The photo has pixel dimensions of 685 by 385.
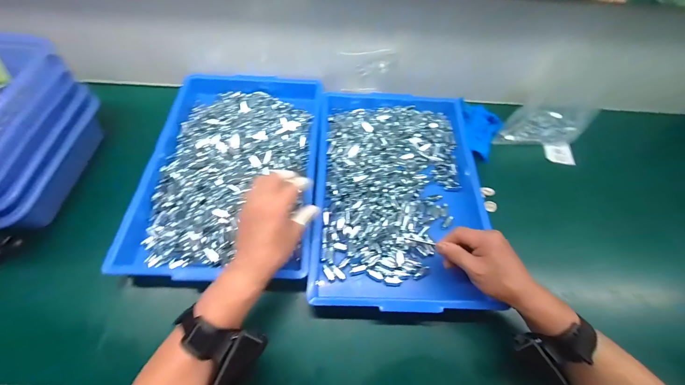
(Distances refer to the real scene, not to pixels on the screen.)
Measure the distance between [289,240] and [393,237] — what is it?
0.178 metres

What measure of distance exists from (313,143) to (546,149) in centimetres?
49.8

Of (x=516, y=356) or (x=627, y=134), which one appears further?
(x=627, y=134)

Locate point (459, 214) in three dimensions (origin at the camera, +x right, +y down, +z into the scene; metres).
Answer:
(0.209, 0.039, 0.515)

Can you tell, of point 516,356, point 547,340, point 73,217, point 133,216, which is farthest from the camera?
point 73,217

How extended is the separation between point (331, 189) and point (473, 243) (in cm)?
24.4

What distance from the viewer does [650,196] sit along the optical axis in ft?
2.373

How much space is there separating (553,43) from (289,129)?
90.6cm

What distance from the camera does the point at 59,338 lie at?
50.3cm

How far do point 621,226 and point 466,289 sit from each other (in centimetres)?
77.4

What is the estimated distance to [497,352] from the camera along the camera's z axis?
0.417m

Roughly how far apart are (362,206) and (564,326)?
0.308 metres

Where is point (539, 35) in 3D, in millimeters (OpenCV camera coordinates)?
(665, -529, 975)

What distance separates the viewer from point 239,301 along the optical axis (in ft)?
1.083

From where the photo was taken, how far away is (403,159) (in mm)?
557

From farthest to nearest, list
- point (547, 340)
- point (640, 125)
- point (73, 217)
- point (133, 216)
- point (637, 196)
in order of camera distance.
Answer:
point (637, 196), point (640, 125), point (73, 217), point (133, 216), point (547, 340)

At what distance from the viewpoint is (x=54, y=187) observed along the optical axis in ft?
1.527

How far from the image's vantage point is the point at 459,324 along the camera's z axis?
435 mm

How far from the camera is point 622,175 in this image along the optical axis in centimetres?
76.4

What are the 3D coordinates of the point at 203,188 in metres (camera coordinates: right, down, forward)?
(-0.227, -0.007, 0.469)

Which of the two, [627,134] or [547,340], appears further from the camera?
[627,134]

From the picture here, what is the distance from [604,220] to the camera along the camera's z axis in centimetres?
89.0
